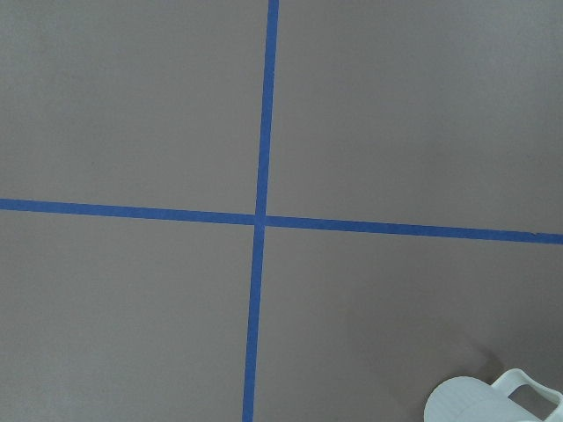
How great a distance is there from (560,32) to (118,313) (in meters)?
0.503

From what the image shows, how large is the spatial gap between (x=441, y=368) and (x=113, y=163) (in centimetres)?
36.1

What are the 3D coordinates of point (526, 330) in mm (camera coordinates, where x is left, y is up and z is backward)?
(-235, -112, -392)

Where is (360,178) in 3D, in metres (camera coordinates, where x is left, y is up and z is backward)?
(-0.074, 0.033, -0.387)

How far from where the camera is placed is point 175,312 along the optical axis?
375 mm

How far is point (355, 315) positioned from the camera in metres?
0.384

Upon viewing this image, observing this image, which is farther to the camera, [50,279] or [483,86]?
[483,86]

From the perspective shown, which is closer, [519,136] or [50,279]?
[50,279]

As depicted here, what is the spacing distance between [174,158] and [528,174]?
1.109 feet

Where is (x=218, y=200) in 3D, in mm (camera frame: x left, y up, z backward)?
(59, 12, -379)

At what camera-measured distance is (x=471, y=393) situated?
1.165 feet

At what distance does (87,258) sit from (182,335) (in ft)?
0.364

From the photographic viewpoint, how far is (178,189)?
1.239ft

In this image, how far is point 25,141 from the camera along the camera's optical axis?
371 millimetres

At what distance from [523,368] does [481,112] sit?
251 mm

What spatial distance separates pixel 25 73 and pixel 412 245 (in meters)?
0.391

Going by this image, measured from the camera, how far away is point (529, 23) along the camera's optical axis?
39.9cm

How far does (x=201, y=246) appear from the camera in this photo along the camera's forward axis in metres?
0.378

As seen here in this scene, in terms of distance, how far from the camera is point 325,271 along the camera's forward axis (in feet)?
1.258

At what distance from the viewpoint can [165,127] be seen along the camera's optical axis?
14.88 inches
